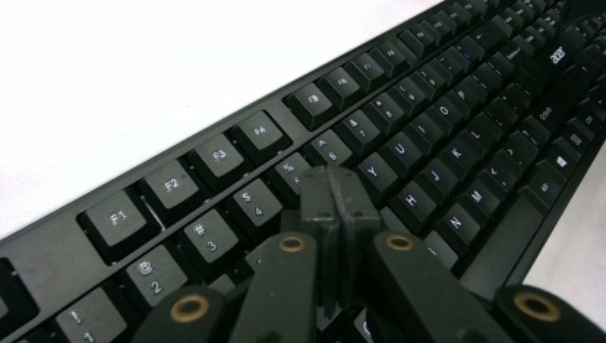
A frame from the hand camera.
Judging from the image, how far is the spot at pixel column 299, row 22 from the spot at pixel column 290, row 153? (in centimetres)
My estimate is 10.5 cm.

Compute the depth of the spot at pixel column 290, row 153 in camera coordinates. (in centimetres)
Close to 12.6 cm.

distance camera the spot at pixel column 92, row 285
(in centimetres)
Around 9.1 cm.

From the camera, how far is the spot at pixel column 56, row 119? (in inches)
It's roughly 5.0 in from the lens.

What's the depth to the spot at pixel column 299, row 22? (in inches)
About 7.5 in.

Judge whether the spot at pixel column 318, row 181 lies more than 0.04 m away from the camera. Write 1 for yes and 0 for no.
1

